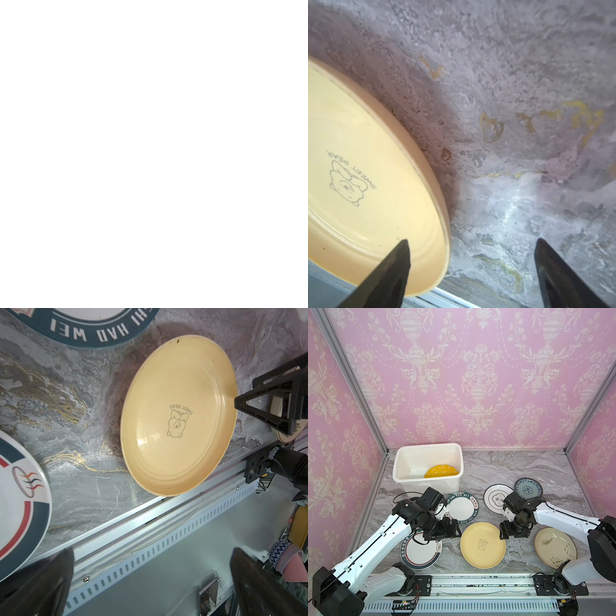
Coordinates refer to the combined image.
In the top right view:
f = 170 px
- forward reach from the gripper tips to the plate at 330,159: 5.9 centimeters
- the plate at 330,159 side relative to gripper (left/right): Left
